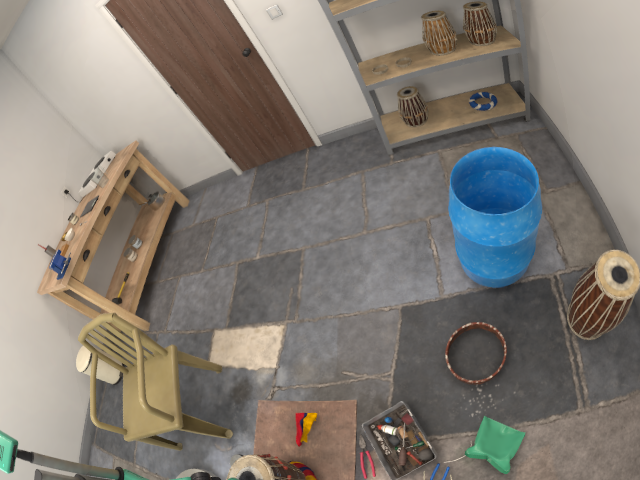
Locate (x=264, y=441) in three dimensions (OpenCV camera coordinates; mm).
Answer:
(-294, 1068, 1493)

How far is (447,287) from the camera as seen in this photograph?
1.573m

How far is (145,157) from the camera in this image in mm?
2873

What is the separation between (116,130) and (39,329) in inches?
75.77

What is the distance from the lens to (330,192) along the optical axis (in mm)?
2342

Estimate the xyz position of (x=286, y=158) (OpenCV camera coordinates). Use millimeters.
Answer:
(-298, -726, 2845)

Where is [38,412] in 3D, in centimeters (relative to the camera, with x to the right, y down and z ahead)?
(-222.7, 136.4, 164.5)

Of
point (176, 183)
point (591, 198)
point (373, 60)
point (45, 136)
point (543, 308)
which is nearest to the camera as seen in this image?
point (543, 308)

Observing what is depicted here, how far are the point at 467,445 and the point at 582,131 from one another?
1.688m

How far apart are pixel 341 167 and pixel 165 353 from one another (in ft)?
5.808

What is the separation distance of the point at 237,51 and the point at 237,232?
1.399 meters

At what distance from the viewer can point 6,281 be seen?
5.595 feet

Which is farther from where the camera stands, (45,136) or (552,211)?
(45,136)

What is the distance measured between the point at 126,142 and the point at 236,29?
1.619 meters

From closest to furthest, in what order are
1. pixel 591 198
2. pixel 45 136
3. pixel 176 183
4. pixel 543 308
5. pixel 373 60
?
pixel 543 308 < pixel 591 198 < pixel 373 60 < pixel 45 136 < pixel 176 183

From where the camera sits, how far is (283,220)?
2.394m

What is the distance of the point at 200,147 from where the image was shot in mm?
2786

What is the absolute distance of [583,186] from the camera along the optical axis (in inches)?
57.74

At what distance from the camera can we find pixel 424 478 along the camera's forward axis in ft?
3.604

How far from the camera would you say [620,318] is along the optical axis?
2.806 ft

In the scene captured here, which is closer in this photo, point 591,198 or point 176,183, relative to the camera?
point 591,198

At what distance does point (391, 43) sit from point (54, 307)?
10.973ft

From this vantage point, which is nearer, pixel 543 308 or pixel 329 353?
pixel 543 308
